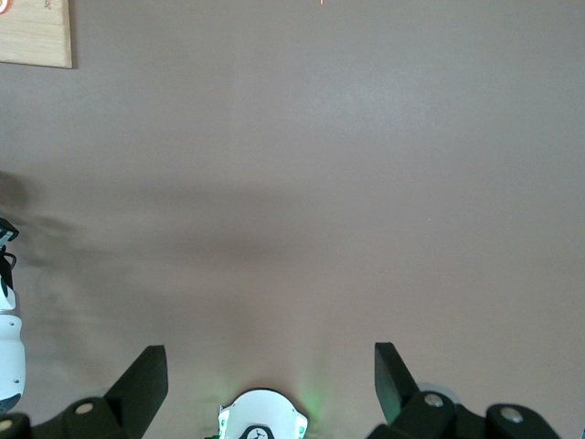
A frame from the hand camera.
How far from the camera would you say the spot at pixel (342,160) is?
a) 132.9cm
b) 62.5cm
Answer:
b
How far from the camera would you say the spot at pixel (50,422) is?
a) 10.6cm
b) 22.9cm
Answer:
a
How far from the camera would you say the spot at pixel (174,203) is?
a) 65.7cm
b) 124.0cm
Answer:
a
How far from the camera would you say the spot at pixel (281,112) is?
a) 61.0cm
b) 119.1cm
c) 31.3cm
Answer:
a
